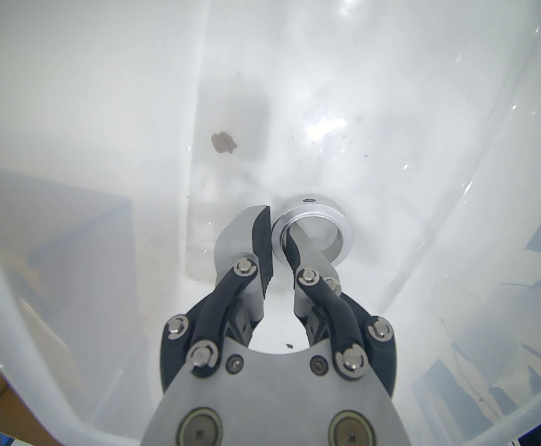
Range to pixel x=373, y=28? About 9.2 cm.
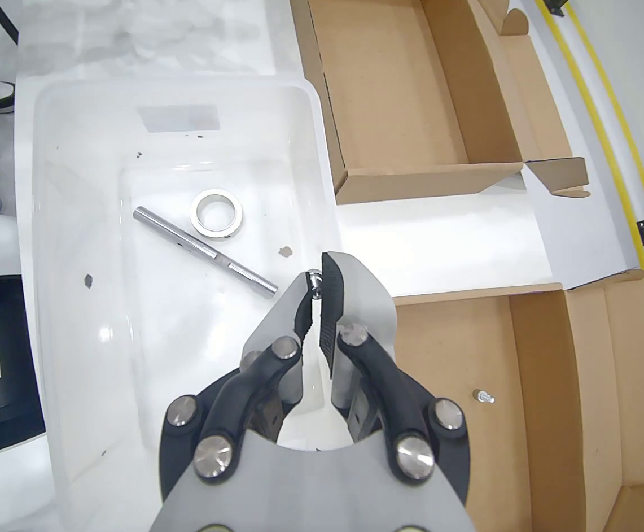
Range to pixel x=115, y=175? About 25.3 cm.
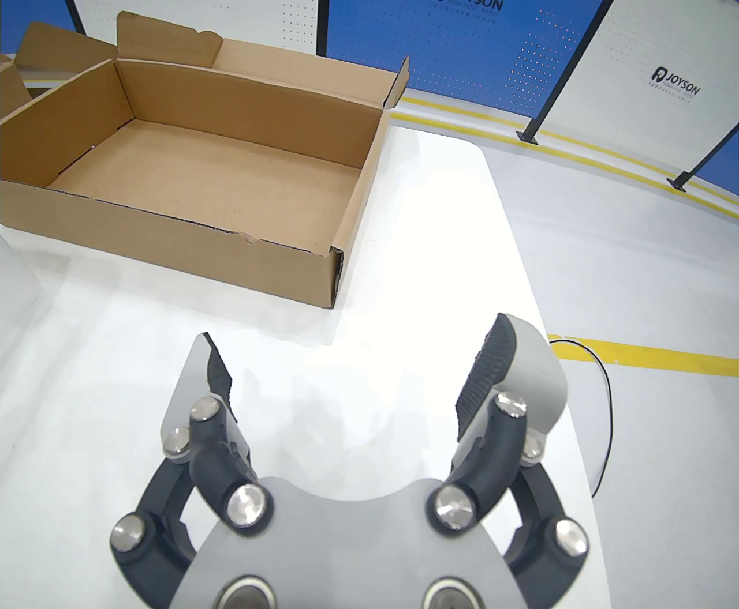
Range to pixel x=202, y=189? About 27.9 cm.
